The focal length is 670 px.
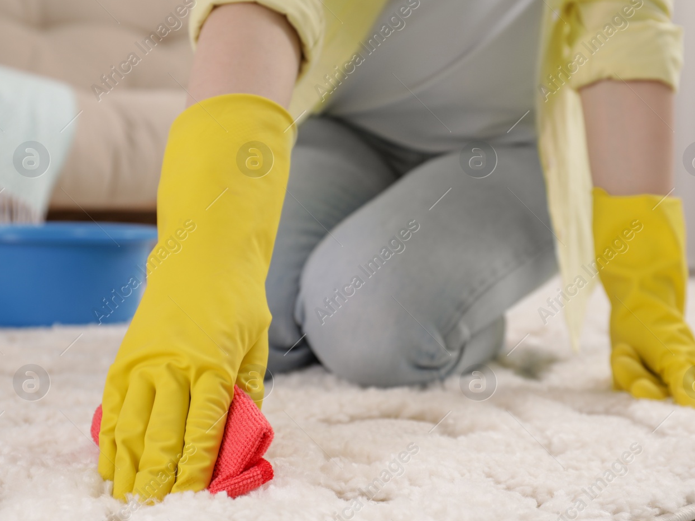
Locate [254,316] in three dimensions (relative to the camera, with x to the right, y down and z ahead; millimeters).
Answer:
(-61, 37, 445)

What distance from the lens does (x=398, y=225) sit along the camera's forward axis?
80 centimetres

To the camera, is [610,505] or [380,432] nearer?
[610,505]

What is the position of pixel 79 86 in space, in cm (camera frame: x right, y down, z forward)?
(-75, -49, 191)

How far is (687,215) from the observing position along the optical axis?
2232 mm

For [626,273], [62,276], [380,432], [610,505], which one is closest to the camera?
[610,505]

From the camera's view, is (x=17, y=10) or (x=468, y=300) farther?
(x=17, y=10)

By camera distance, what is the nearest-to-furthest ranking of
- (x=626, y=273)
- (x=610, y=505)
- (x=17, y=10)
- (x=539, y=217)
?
1. (x=610, y=505)
2. (x=626, y=273)
3. (x=539, y=217)
4. (x=17, y=10)

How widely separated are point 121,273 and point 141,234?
0.07 meters

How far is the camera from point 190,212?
0.46 m

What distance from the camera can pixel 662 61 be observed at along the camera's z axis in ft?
2.21

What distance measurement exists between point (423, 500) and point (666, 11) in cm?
58

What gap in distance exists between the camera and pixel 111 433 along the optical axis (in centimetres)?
42

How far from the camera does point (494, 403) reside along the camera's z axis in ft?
2.09

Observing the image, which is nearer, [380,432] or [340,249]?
[380,432]

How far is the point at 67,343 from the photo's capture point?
0.93 metres

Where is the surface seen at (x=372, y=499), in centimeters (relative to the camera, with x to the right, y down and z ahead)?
(2, 15, 42)

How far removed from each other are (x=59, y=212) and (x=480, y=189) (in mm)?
1210

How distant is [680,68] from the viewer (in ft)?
2.28

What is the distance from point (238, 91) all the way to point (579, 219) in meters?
0.50

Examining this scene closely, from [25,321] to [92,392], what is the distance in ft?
1.64

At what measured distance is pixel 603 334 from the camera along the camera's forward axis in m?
1.05

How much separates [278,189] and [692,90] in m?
2.12
